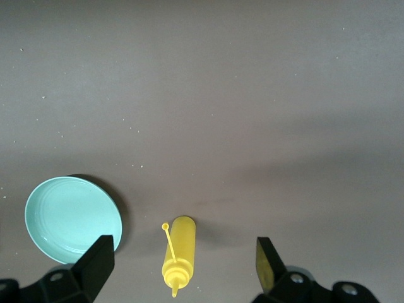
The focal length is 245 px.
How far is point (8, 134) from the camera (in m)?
0.477
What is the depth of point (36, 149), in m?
0.481
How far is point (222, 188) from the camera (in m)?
0.476
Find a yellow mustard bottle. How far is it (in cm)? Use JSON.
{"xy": [178, 252], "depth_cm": 37.9}
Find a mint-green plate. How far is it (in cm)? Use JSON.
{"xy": [72, 218], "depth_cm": 50.5}
